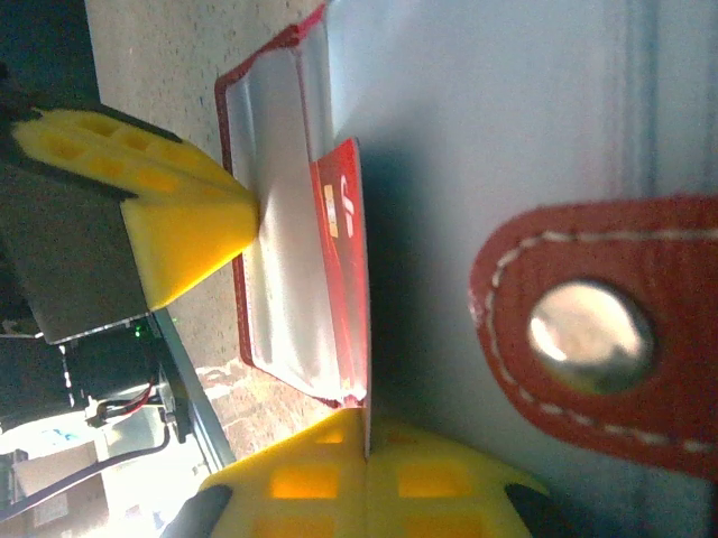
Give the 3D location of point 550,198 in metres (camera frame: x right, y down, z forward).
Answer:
(0.026, -0.010, 0.061)

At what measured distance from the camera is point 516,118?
0.064 m

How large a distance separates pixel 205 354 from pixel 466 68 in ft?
0.820

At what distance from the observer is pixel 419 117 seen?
8.0cm

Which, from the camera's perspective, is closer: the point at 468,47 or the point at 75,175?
the point at 468,47

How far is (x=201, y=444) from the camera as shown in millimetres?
350

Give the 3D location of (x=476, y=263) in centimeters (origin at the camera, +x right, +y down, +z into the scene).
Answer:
(2.0, -0.2, 7.5)

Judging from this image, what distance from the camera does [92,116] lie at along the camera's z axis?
131 millimetres

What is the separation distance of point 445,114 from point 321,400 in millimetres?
93

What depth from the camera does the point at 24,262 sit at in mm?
110

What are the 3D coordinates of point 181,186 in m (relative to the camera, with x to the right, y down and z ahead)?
(-0.050, -0.024, 0.122)

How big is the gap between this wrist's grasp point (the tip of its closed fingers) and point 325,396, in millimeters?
34

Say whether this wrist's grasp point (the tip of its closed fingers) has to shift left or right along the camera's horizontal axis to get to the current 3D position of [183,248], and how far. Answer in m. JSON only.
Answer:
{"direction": "left", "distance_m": 0.050}

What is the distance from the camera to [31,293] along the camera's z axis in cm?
11.5

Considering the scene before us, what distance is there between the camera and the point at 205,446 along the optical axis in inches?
13.12

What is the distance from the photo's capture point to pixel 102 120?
0.133 meters

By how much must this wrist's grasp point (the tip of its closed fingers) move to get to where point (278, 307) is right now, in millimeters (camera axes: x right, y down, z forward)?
(-27, -24, 45)

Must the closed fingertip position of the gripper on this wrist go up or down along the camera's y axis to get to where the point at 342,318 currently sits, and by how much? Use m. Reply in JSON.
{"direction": "up", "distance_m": 0.024}

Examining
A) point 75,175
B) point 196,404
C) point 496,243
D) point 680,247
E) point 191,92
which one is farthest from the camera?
point 196,404

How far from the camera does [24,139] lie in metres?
0.108

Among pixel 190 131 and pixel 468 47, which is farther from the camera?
pixel 190 131

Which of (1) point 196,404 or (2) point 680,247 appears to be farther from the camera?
(1) point 196,404

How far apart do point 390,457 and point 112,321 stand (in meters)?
0.093

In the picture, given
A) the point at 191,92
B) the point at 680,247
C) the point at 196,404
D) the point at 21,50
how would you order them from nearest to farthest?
the point at 680,247, the point at 191,92, the point at 196,404, the point at 21,50

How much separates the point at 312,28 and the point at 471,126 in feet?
0.185

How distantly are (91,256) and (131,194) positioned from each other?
0.019m
